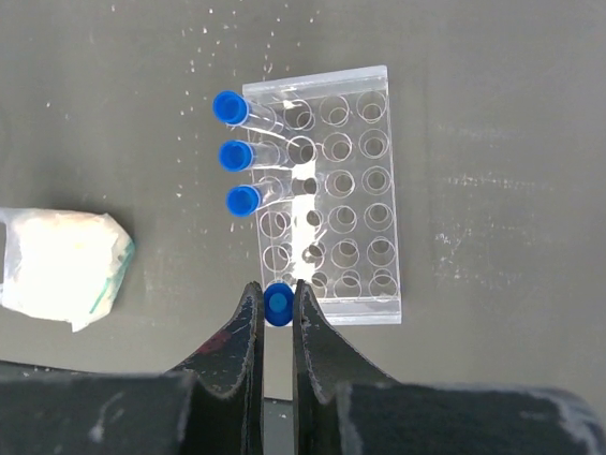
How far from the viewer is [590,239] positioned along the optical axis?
234mm

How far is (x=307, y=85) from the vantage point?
0.249 m

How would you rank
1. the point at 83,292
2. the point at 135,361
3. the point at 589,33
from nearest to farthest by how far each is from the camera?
1. the point at 589,33
2. the point at 83,292
3. the point at 135,361

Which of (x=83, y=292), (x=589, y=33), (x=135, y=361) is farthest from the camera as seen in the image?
(x=135, y=361)

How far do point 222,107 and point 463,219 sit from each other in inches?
5.99

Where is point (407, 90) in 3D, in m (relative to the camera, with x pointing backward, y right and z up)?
(-0.241, 0.059, 0.078)

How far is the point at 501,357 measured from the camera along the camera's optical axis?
25.1 centimetres

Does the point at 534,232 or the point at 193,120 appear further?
the point at 193,120

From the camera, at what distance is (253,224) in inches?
10.51

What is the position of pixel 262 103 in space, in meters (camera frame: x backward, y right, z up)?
(-0.256, -0.025, 0.075)

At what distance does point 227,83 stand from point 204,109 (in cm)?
2.2

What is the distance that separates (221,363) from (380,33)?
0.218 meters

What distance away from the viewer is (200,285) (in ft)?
0.914

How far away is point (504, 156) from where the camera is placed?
0.237m

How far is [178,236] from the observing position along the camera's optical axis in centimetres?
27.7

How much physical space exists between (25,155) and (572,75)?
346mm

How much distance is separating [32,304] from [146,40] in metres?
0.183

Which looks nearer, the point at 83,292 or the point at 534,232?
the point at 534,232

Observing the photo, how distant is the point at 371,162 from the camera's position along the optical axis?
0.250 metres

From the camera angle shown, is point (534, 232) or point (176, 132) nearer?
point (534, 232)

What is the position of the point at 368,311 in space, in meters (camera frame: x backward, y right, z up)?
(-0.259, 0.040, -0.052)

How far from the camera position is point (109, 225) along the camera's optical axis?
0.868ft

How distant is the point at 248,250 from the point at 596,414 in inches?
9.03
